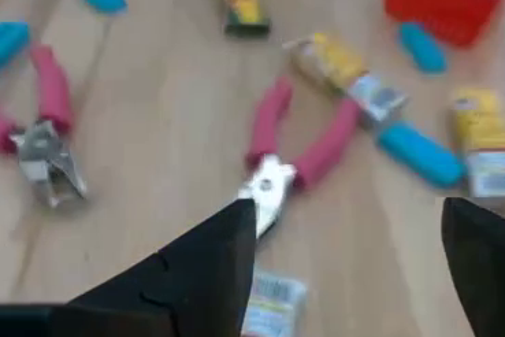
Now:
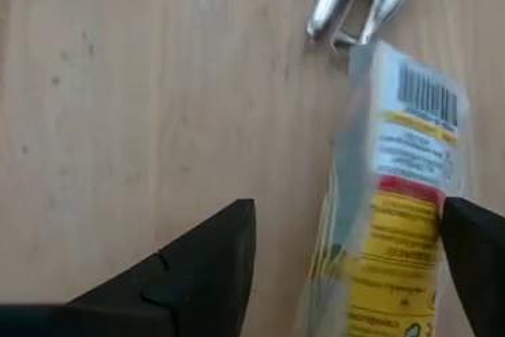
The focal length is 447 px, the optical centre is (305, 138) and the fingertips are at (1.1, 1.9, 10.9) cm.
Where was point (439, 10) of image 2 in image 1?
[291, 235]
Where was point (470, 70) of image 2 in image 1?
[308, 269]
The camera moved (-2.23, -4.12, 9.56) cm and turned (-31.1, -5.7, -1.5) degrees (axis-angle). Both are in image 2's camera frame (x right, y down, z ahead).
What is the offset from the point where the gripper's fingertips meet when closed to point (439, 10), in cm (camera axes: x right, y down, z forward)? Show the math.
Match in image 1: (291, 235)
Lens distortion: small
With the camera's turn undone = (291, 235) rotated by (31.1, 5.7, 1.5) degrees = (338, -15)
Shift in x = 338 - 439 = -101 px
Pixels from centre = 338 - 305 = 33 px
Depth = (focal length · move right - pixels from centre · move ahead) / shift = (447 · (-2.23) - 33 · 9.56) / (-101) = (-996.81 - 315.48) / (-101) = -1312.29 / (-101) = 13.0 cm
Right of the camera = (x - centre x) · depth / focal length = (439 - 305) · 13.0 / 447 = 3.9 cm
Down from the camera = (y - centre y) · depth / focal length = (10 - 138) · 13.0 / 447 = -3.7 cm
Offset = (right, down, depth) - fingertips = (3.9, -3.7, 13.0) - (1.1, 1.9, 10.9) = (2.8, -5.6, 2.1) cm
Is that point where the fingertips would close? no
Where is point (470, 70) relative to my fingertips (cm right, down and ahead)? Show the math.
Match in image 1: (308, 269)
Lens distortion: small
With the camera's turn undone = (308, 269) rotated by (31.1, 5.7, 1.5) degrees = (353, 21)
Shift in x = 353 - 470 = -117 px
Pixels from centre = 353 - 305 = 48 px
Depth = (focal length · move right - pixels from centre · move ahead) / shift = (447 · (-2.23) - 48 · 9.56) / (-117) = (-996.81 - 458.88) / (-117) = -1455.69 / (-117) = 12.4 cm
Right of the camera = (x - centre x) · depth / focal length = (470 - 305) · 12.4 / 447 = 4.6 cm
Down from the camera = (y - centre y) · depth / focal length = (70 - 138) · 12.4 / 447 = -1.9 cm
Offset = (right, down, depth) - fingertips = (4.6, -1.9, 12.4) - (1.1, 1.9, 10.9) = (3.5, -3.8, 1.5) cm
Is that point where the fingertips would close? no
